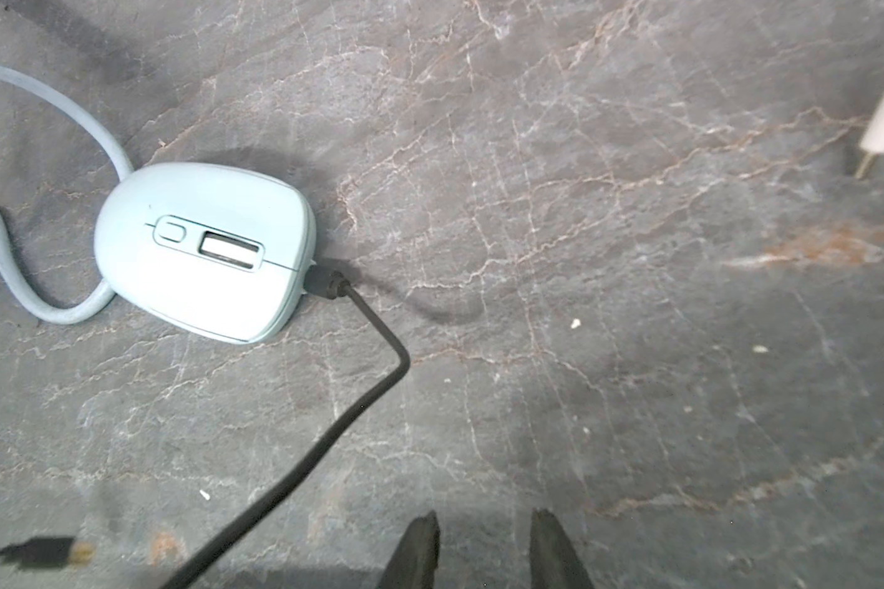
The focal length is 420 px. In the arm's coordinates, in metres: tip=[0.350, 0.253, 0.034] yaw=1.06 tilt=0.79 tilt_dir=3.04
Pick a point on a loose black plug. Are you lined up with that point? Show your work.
Loose black plug: at (42, 551)
Going straight down, the gripper lands at: (520, 509)
Gap right in the image ≈ -0.215 m
Gap up in the image ≈ -0.032 m
Image right, in the arm's axes = (cos(yaw), sin(yaw)) = (cos(1.06), sin(1.06)) = (0.489, 0.872)
Image up, in the arm's axes = (-sin(yaw), cos(yaw)) = (-0.872, 0.489)
Move = gap right * image right + gap up * image up = -0.215 * (0.489, 0.872) + (-0.032) * (-0.872, 0.489) = (-0.077, -0.203) m
Target = tip + move = (0.350, 0.253) + (-0.077, -0.203) = (0.273, 0.050) m
Length of the move = sqrt((-0.077)^2 + (-0.203)^2) = 0.217 m
Lined up (within 0.02 m)? 0.217 >= 0.02, so no
